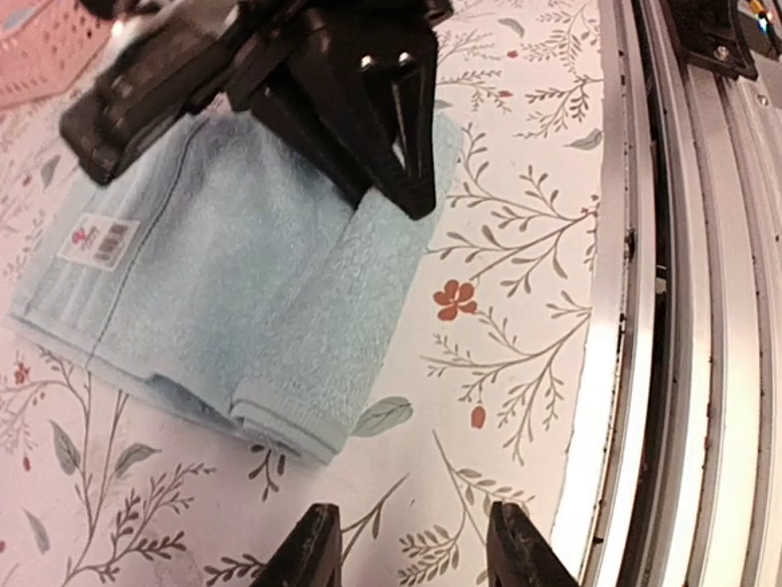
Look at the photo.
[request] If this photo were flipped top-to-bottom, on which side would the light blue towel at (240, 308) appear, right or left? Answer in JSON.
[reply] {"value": "left"}
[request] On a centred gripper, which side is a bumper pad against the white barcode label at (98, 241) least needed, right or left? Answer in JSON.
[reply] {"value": "right"}
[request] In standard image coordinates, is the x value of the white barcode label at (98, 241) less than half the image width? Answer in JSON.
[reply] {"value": "yes"}
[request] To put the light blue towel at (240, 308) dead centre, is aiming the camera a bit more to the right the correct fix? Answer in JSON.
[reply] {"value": "no"}
